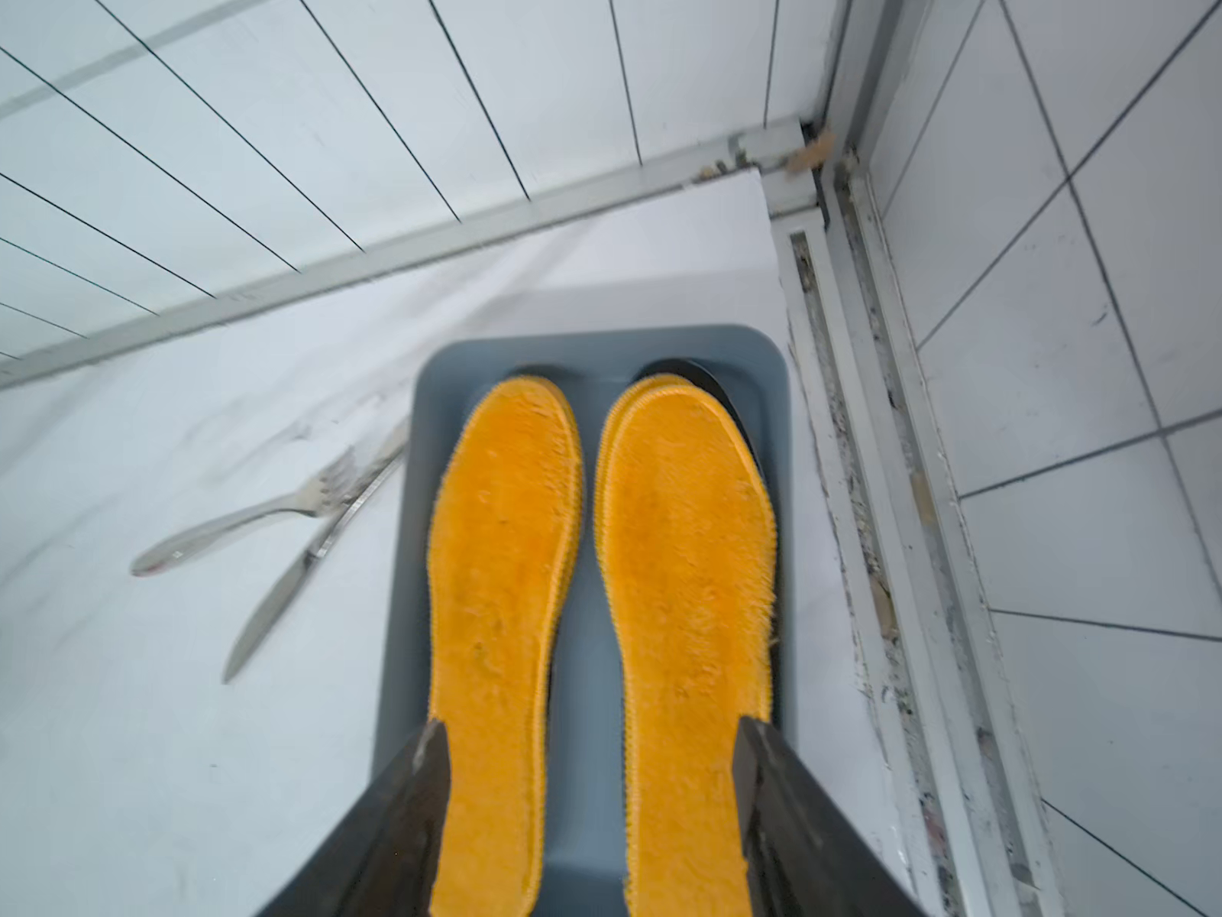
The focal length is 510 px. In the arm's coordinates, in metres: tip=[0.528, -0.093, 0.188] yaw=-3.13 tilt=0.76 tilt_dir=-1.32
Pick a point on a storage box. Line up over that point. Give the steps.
Storage box: pixel (593, 347)
Where the gripper would land: (661, 674)
Offset right in the picture ~ -0.031 m
Offset up in the picture ~ 0.146 m
Picture right, in the arm's axes = (cos(yaw), sin(yaw)) = (cos(-3.13), sin(-3.13)) = (-1.000, -0.012)
Picture up, in the arm's axes = (-sin(yaw), cos(yaw)) = (0.012, -1.000)
Move = offset right * picture right + offset up * picture up = -0.031 * (-1.000, -0.012) + 0.146 * (0.012, -1.000) = (0.033, -0.146) m
Goal = tip + move = (0.528, -0.093) + (0.033, -0.146) = (0.561, -0.239) m
Length of the move = sqrt(0.033**2 + (-0.146)**2) = 0.150 m
Lined up before the move (within 0.02 m)? 0.150 >= 0.02, so no
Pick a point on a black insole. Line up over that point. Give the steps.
Black insole: pixel (712, 381)
Where the gripper would land: (661, 674)
Offset right in the picture ~ 0.027 m
Offset up in the picture ~ 0.127 m
Picture right, in the arm's axes = (cos(yaw), sin(yaw)) = (cos(-3.13), sin(-3.13)) = (-1.000, -0.012)
Picture up, in the arm's axes = (-sin(yaw), cos(yaw)) = (0.012, -1.000)
Move = offset right * picture right + offset up * picture up = 0.027 * (-1.000, -0.012) + 0.127 * (0.012, -1.000) = (-0.025, -0.127) m
Goal = tip + move = (0.528, -0.093) + (-0.025, -0.127) = (0.503, -0.220) m
Length of the move = sqrt((-0.025)**2 + (-0.127)**2) = 0.129 m
Lined up before the move (within 0.02 m)? 0.129 >= 0.02, so no
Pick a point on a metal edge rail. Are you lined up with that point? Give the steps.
Metal edge rail: pixel (854, 475)
Where the gripper would land: (661, 674)
Offset right in the picture ~ 0.096 m
Offset up in the picture ~ 0.088 m
Picture right, in the arm's axes = (cos(yaw), sin(yaw)) = (cos(-3.13), sin(-3.13)) = (-1.000, -0.012)
Picture up, in the arm's axes = (-sin(yaw), cos(yaw)) = (0.012, -1.000)
Move = offset right * picture right + offset up * picture up = 0.096 * (-1.000, -0.012) + 0.088 * (0.012, -1.000) = (-0.095, -0.089) m
Goal = tip + move = (0.528, -0.093) + (-0.095, -0.089) = (0.433, -0.182) m
Length of the move = sqrt((-0.095)**2 + (-0.089)**2) = 0.130 m
Lined up (within 0.02 m)? 0.130 >= 0.02, so no
